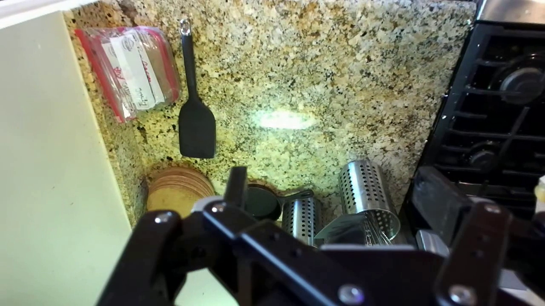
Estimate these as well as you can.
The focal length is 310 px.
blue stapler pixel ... No blue stapler in view.
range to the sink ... Sink not visible.
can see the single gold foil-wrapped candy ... N.
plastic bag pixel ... (136, 70)
